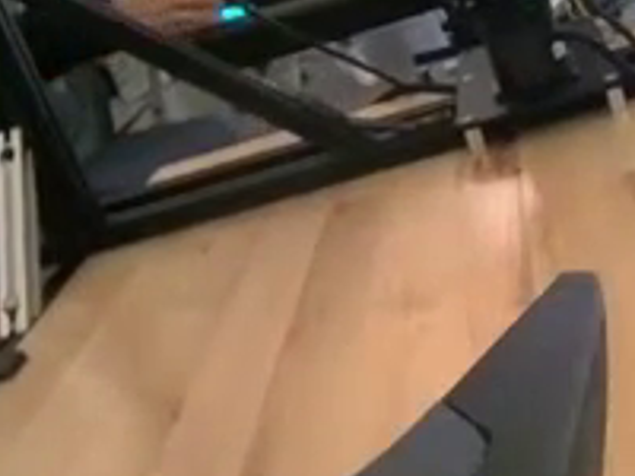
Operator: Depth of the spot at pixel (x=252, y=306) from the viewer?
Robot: 63.7 centimetres
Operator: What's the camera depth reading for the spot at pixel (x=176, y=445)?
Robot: 52.3 centimetres
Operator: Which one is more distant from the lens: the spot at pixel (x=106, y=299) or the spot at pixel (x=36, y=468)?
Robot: the spot at pixel (x=106, y=299)
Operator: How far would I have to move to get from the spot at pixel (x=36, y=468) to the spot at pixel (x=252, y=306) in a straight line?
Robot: 14.4 centimetres
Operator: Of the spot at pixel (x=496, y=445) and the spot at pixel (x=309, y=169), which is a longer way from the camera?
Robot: the spot at pixel (x=309, y=169)
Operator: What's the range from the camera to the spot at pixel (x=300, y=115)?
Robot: 77.9 centimetres
